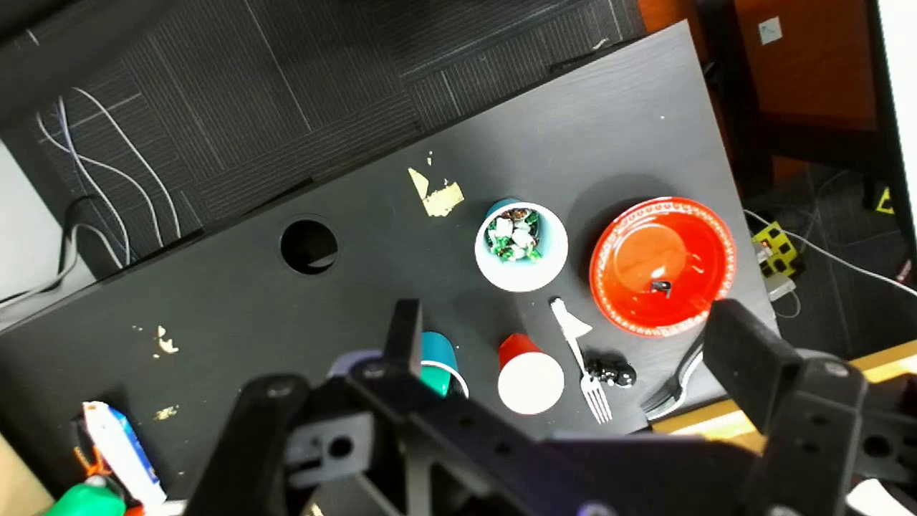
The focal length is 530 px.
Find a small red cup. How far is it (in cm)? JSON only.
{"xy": [531, 379], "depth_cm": 61.0}
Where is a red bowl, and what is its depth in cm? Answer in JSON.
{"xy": [638, 251], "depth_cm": 69.2}
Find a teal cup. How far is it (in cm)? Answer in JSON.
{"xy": [438, 349], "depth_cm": 64.8}
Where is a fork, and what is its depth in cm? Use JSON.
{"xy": [589, 381], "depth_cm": 73.8}
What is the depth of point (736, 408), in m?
0.73
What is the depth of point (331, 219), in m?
0.67
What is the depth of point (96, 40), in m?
0.37
